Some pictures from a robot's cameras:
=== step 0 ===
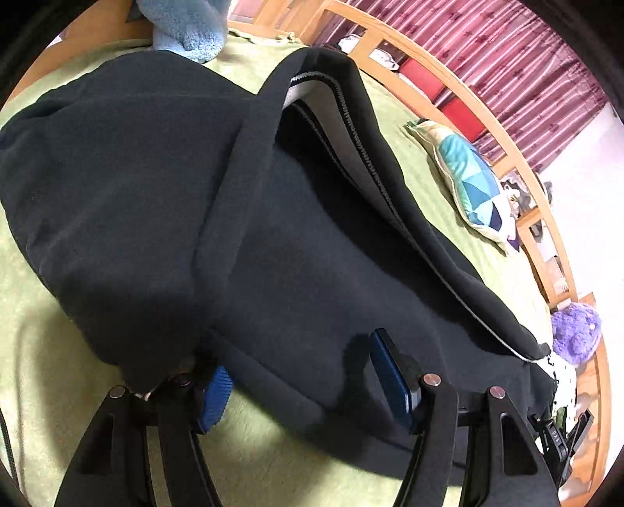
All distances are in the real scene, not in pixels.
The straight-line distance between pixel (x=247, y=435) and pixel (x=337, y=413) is 4 cm.
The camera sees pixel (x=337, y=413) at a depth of 10 cm.
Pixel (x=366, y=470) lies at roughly 10 cm from the camera.
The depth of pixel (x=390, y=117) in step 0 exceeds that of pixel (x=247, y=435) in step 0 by 40 cm.
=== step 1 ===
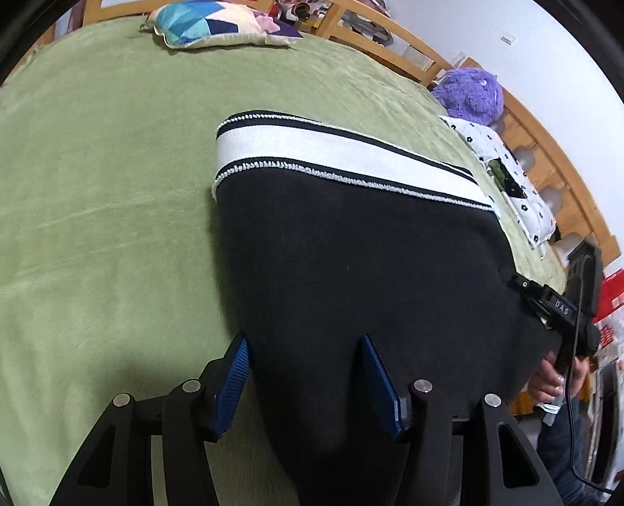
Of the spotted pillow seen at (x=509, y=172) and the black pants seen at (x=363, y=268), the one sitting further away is the spotted pillow.
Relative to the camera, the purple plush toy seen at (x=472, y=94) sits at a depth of 85 cm.
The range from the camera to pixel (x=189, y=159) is 19 cm.
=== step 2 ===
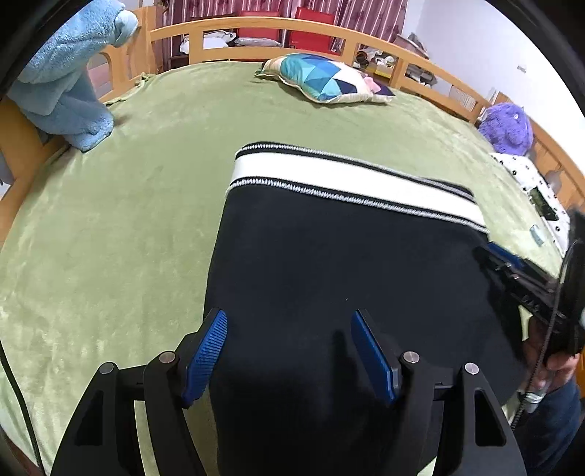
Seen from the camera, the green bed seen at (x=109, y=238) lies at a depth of 19 cm.
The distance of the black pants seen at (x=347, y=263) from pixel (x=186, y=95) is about 62 cm.
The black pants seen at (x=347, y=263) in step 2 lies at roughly 15 cm from the camera.
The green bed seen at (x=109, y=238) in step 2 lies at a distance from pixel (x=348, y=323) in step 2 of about 25 cm.
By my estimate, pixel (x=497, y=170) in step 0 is 63 cm from the camera.
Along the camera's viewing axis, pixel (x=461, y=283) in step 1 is 19 cm out.
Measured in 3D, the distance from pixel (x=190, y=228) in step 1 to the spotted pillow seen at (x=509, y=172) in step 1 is 116 cm.
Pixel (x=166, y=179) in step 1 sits 17 cm from the camera.
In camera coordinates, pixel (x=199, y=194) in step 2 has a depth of 24 cm.
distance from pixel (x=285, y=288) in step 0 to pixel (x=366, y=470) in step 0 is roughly 11 cm
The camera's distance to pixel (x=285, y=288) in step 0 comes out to 12 cm.
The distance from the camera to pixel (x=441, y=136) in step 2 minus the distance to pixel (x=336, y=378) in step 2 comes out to 43 cm.
